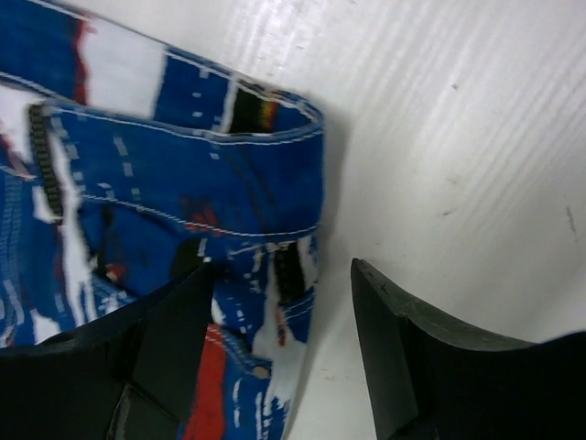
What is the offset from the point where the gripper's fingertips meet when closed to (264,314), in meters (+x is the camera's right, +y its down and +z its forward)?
(-0.008, 0.022, 0.013)

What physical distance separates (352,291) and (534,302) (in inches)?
2.96

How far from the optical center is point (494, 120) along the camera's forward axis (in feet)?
0.41

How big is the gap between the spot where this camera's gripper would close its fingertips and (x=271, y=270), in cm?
0.5

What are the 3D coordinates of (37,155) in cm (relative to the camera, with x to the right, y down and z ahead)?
(-11.6, -3.0, 16.2)

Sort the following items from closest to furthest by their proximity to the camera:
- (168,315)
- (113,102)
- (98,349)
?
1. (98,349)
2. (168,315)
3. (113,102)

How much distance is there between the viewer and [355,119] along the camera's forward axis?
13.6cm

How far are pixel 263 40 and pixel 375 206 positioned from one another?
77mm

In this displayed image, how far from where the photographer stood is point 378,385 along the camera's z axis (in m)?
0.10

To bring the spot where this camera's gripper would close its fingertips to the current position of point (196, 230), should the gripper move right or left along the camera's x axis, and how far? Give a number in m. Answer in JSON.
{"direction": "left", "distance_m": 0.036}

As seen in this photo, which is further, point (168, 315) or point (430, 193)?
point (430, 193)

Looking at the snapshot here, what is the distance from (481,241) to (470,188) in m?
0.02

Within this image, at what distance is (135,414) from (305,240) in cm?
8.6

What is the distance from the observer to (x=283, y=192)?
137mm

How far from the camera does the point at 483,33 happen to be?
0.12 m

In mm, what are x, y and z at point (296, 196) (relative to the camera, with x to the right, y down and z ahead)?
(1, -10, 138)

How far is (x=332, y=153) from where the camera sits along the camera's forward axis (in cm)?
14.3

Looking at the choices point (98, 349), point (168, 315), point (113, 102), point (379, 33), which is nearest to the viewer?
point (98, 349)

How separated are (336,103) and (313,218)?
0.146ft

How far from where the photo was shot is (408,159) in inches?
5.39

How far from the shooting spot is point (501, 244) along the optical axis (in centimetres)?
14.0

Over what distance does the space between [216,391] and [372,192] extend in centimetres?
13.3

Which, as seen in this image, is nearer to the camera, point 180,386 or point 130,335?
point 130,335

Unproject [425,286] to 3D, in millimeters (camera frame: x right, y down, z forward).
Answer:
(56, 27, 155)

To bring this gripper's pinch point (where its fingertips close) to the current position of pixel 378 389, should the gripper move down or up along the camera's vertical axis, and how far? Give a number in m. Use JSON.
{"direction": "down", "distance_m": 0.026}

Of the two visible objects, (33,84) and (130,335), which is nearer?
(130,335)

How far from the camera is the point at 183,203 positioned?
14.9 cm
